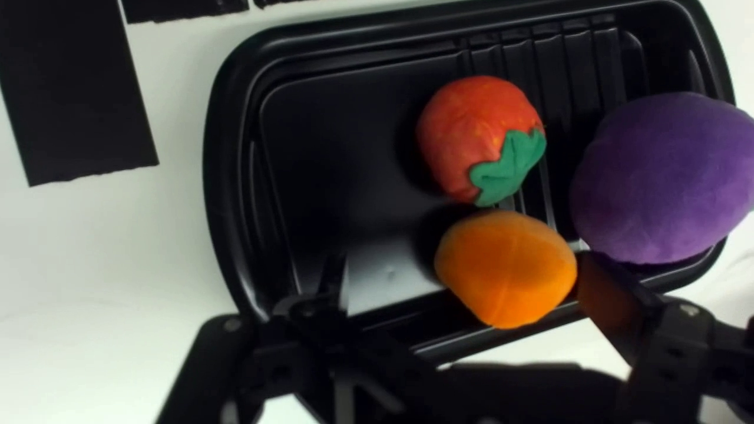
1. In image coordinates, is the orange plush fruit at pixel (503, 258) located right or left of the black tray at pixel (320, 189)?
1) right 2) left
1
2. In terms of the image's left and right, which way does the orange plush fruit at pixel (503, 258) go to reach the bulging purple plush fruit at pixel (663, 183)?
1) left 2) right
2
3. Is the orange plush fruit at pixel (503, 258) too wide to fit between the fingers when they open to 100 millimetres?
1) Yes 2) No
2
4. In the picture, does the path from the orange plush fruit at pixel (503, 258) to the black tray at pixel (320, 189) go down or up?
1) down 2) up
2
